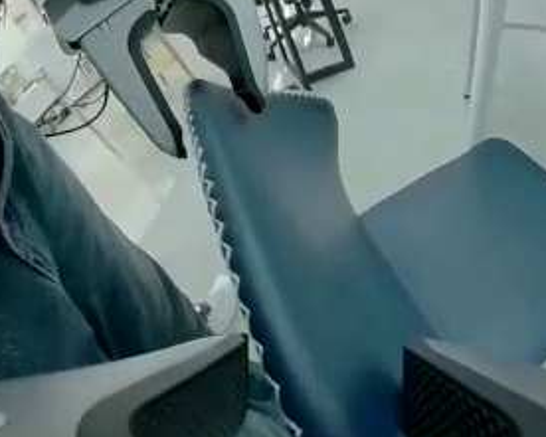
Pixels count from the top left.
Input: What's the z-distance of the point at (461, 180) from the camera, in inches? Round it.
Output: 19 inches
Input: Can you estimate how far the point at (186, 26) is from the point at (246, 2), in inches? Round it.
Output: 2 inches
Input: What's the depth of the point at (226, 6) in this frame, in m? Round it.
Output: 0.17 metres
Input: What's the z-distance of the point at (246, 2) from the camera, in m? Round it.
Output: 0.17 metres
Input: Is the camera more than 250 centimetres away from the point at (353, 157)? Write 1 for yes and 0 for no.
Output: 0
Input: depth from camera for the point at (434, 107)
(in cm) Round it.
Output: 113 centimetres
